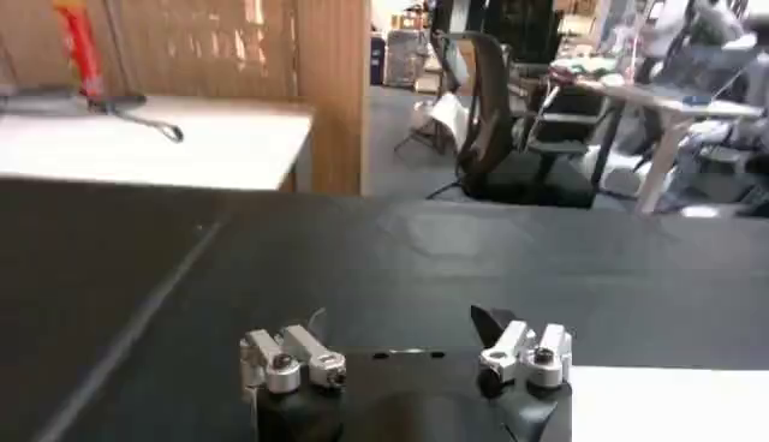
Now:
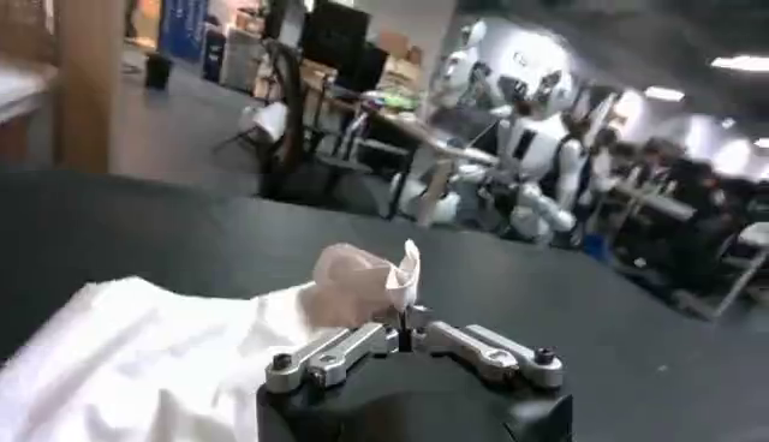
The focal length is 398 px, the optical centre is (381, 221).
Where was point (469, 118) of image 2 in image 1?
[706, 63]
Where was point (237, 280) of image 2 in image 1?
[618, 313]
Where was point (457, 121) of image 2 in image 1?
[687, 71]
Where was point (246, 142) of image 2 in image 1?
[421, 136]
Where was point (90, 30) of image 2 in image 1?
[336, 65]
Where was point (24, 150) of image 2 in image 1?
[294, 179]
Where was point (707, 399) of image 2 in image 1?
out of view
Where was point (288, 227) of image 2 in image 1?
[615, 240]
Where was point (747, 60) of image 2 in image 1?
out of view
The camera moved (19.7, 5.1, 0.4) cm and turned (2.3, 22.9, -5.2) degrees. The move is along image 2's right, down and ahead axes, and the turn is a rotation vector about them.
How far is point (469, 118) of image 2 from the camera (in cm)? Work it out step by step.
Match in image 1: (706, 63)
Lens distortion: small
Corrected for the turn = (706, 63) rotated by (-2.3, -22.9, 5.2) degrees = (504, 128)
Parallax in x = 504 − 469 = 35 px
Pixels from centre = 504 − 381 = 123 px
Depth = (focal length × move right − pixels from centre × move ahead) ÷ parallax = (398 × 19.7 − 123 × 0.4) ÷ 35 = (7840.6 − 49.2) ÷ 35 = 7791.4 ÷ 35 = 222.6 cm
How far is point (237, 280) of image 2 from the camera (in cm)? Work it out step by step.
Match in image 1: (618, 313)
Lens distortion: small
Corrected for the turn = (618, 313) rotated by (-2.3, -22.9, 5.2) degrees = (429, 329)
Parallax in x = 429 − 237 = 192 px
Pixels from centre = 429 − 381 = 48 px
Depth = (focal length × move right − pixels from centre × move ahead) ÷ parallax = (398 × 19.7 − 48 × 0.4) ÷ 192 = (7840.6 − 19.2) ÷ 192 = 7821.4 ÷ 192 = 40.7 cm
